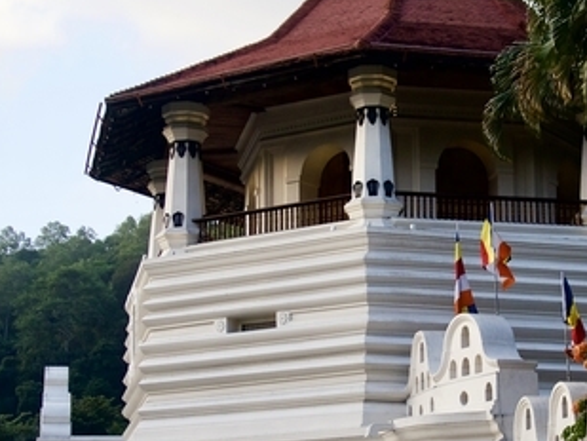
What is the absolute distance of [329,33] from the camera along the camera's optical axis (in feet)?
79.8

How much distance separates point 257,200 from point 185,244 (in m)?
2.47

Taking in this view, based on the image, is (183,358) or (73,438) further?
(73,438)

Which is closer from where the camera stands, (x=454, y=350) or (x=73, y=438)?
(x=454, y=350)

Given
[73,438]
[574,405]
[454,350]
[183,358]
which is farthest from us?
[73,438]

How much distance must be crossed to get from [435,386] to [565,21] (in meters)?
6.09

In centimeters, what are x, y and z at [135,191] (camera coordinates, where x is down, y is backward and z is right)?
(-51, -3037, -274)

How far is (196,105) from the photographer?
24.6m

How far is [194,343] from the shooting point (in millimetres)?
23281

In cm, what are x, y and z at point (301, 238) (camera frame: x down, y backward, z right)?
(24, -2293, 10)

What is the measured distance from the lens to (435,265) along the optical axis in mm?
22528

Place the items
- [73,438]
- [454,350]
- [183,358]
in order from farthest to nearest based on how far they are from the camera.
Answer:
[73,438] → [183,358] → [454,350]

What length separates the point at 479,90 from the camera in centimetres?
2436

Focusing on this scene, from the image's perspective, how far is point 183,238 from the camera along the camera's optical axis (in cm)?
2435

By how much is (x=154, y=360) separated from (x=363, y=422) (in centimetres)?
358

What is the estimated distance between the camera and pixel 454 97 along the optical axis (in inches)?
967

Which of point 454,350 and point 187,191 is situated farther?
point 187,191

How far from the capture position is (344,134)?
986 inches

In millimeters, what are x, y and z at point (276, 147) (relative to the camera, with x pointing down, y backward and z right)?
(-1096, -25893, -251)

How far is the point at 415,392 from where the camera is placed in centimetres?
2117

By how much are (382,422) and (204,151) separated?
8.71 meters

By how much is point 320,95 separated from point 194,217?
2.56 m

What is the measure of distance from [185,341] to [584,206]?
5.79m
